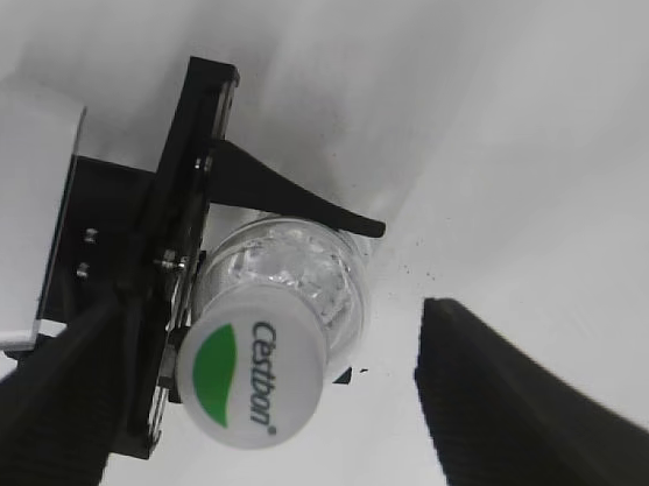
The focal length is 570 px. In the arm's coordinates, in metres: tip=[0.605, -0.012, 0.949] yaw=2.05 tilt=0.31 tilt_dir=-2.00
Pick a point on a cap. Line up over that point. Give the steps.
Cap: pixel (251, 375)
Where the gripper would land: (273, 344)
Error right in the image ≈ -0.003 m
Error up in the image ≈ -0.003 m
Image right, in the arm's axes = (cos(yaw), sin(yaw)) = (cos(2.05), sin(2.05)) = (-0.461, 0.887)
Image up, in the arm's axes = (-sin(yaw), cos(yaw)) = (-0.887, -0.461)
Move = error right × image right + error up × image up = -0.003 × (-0.461, 0.887) + (-0.003) × (-0.887, -0.461) = (0.004, -0.001) m
Target = tip + move = (0.605, -0.012) + (0.004, -0.001) = (0.609, -0.013) m
Distance to move = √(0.004² + (-0.001)²) = 0.004 m
Lined up before the move (within 0.02 m)? 0.004 < 0.02, so yes
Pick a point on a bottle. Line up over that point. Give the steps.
Bottle: pixel (294, 275)
Where the gripper would land: (273, 344)
Error right in the image ≈ -0.005 m (as if seen from straight overhead; perspective puts the point's pixel right of the landing spot)
Error up in the image ≈ -0.004 m
Image right, in the arm's axes = (cos(yaw), sin(yaw)) = (cos(2.05), sin(2.05)) = (-0.461, 0.887)
Image up, in the arm's axes = (-sin(yaw), cos(yaw)) = (-0.887, -0.461)
Move = error right × image right + error up × image up = -0.005 × (-0.461, 0.887) + (-0.004) × (-0.887, -0.461) = (0.006, -0.003) m
Target = tip + move = (0.605, -0.012) + (0.006, -0.003) = (0.611, -0.015) m
Distance to move = √(0.006² + (-0.003)²) = 0.007 m
Lined up before the move (within 0.02 m)? 0.007 < 0.02, so yes
